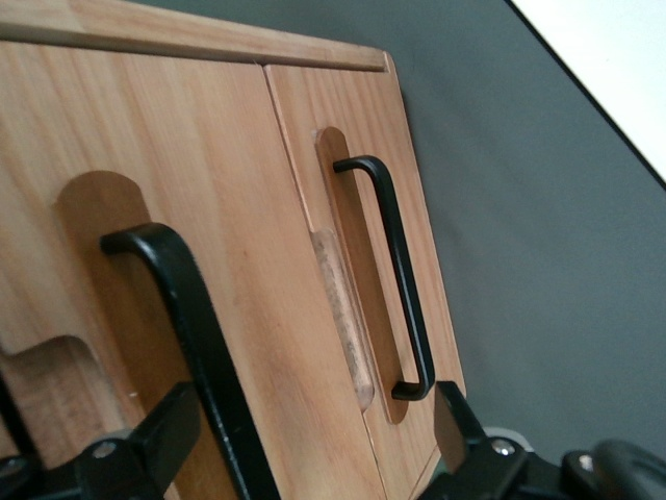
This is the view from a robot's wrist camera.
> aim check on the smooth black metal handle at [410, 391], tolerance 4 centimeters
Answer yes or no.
No.
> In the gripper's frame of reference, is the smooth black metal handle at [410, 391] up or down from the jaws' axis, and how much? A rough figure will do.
Down: 6 centimeters.
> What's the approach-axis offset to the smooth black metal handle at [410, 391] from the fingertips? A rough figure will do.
Around 12 centimeters.
